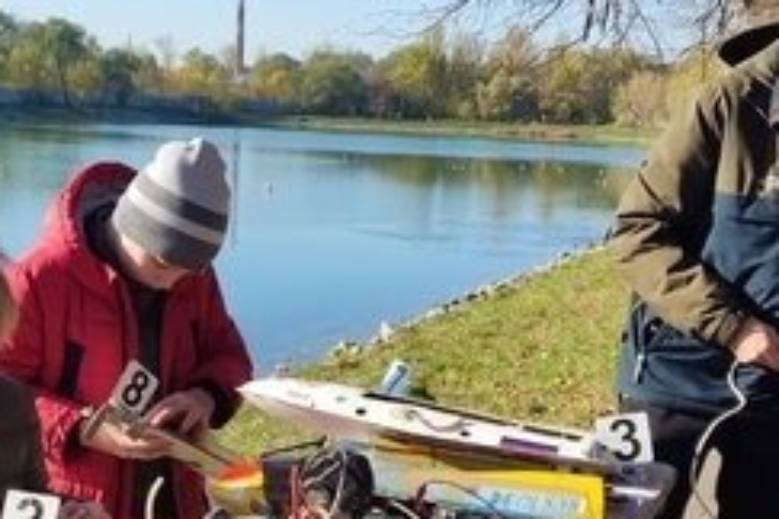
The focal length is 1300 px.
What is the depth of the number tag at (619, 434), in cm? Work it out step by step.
Edge pixels: (592, 436), (652, 436)
True size ≈ 14.4 cm
Apparent size = 652 − 592 = 60 px
Distance from the camera = focal length × true size ÷ apparent size = 1300 × 14.4 ÷ 60 = 312.0 cm
